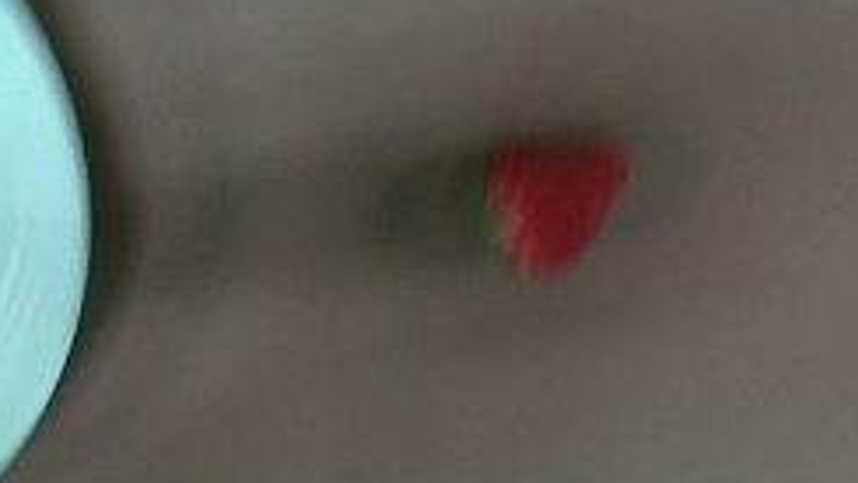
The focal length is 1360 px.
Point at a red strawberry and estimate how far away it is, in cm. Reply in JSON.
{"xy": [548, 190], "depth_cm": 31.3}
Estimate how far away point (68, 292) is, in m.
0.310
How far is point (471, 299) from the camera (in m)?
0.337
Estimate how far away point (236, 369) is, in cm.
34.2
